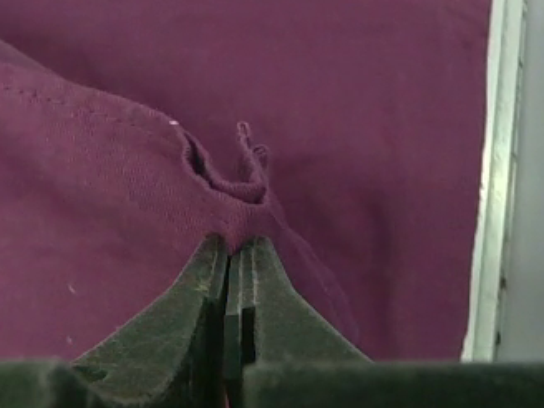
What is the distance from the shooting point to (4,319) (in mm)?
303

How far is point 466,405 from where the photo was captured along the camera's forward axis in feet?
0.111

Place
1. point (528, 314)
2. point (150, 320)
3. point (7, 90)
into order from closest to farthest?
point (150, 320), point (7, 90), point (528, 314)

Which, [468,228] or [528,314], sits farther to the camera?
[528,314]

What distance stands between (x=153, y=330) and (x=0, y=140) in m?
0.213

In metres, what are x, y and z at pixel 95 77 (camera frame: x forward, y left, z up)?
(0.321, 0.088, 0.063)

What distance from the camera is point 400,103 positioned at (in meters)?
0.322

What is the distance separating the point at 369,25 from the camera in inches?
12.64

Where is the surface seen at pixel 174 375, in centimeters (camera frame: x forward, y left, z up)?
(7.4, 1.1, -1.9)

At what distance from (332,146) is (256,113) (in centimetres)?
4.1

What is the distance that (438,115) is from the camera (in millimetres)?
323

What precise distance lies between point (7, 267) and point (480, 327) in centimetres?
24.9

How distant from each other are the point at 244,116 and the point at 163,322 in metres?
0.235

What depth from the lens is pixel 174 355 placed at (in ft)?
0.269

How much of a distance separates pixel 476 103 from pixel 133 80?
17.2cm

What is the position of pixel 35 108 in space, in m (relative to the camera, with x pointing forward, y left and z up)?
(0.254, 0.093, 0.038)

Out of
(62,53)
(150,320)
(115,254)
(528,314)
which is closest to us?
(150,320)

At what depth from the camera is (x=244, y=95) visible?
0.321 m

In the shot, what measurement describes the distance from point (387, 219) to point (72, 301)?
15.3 centimetres

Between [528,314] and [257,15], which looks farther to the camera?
[528,314]

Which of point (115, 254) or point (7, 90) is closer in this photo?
point (7, 90)

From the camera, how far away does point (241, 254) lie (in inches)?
5.06

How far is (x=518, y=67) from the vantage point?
0.340 metres
